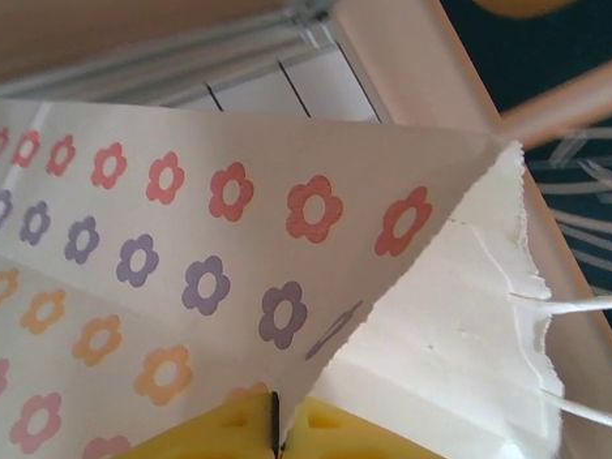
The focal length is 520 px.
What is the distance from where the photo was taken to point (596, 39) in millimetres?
485

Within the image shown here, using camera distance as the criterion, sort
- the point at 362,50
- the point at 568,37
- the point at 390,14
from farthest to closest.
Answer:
the point at 362,50, the point at 390,14, the point at 568,37

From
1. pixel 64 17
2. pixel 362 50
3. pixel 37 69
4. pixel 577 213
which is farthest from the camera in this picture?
pixel 362 50

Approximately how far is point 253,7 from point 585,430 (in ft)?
2.157

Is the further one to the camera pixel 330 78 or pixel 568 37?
pixel 330 78

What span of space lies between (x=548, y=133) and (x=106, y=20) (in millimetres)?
443

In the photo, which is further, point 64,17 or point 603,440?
point 603,440

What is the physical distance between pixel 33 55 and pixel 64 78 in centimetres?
3.0

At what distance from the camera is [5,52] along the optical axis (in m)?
0.381

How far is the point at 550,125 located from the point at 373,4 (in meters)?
0.244

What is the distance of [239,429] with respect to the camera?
0.077 metres

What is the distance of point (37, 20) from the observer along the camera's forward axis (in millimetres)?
371

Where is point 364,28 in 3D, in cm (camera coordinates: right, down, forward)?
(7.1, -24.7, 63.7)

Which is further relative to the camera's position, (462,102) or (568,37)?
(462,102)

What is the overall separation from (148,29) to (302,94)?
17.9cm

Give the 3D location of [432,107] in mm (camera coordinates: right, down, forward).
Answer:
(149, -145, 623)

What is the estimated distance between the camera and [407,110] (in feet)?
2.117

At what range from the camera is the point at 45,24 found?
381 millimetres

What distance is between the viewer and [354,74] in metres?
0.631

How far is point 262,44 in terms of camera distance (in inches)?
22.33

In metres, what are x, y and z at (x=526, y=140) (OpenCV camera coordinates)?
(0.235, -0.096, 0.567)

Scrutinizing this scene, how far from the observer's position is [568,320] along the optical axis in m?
0.623

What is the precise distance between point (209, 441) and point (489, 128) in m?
0.578
